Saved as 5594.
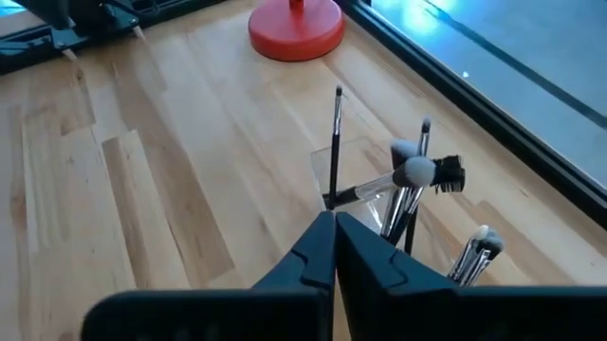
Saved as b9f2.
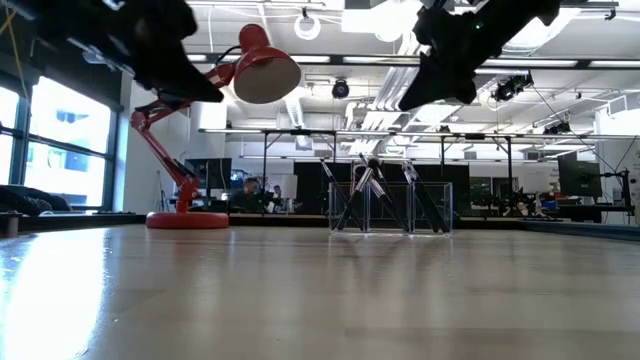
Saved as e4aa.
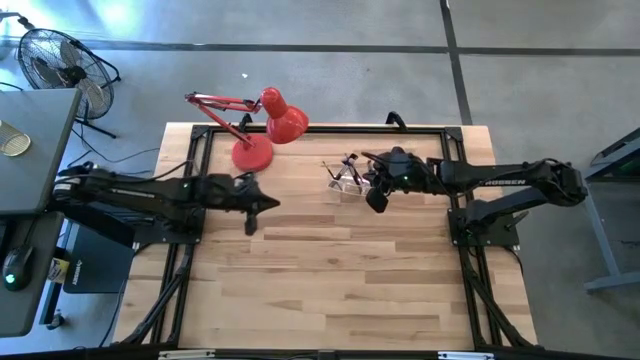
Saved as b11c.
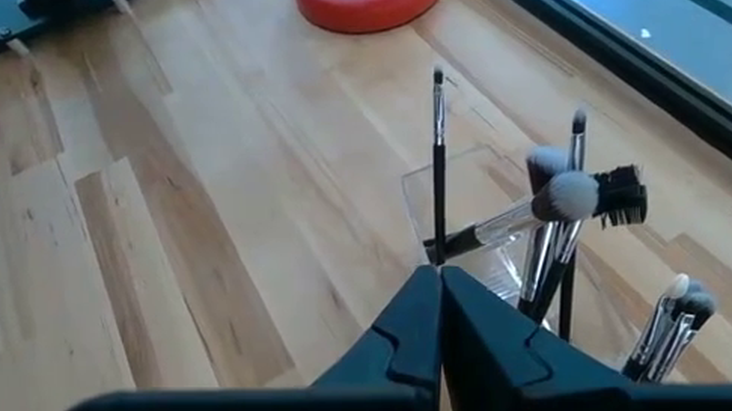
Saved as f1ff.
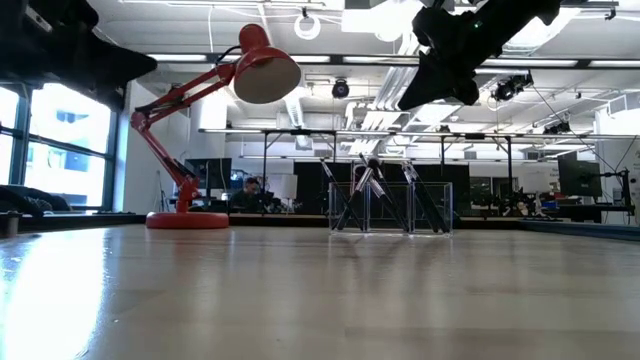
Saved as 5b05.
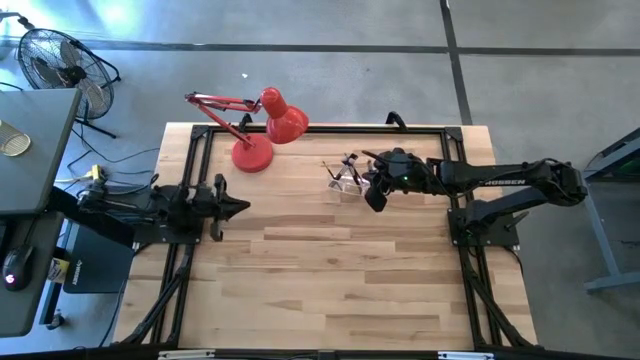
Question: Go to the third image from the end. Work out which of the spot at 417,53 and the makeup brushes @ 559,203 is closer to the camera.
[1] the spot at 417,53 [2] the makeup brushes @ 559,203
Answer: [2]

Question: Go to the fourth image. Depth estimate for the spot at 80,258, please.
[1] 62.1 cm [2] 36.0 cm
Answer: [2]

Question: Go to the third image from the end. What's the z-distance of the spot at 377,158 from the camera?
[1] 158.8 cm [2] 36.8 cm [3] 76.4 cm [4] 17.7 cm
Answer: [2]

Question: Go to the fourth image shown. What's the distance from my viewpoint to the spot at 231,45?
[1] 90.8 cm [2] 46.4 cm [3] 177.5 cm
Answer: [2]

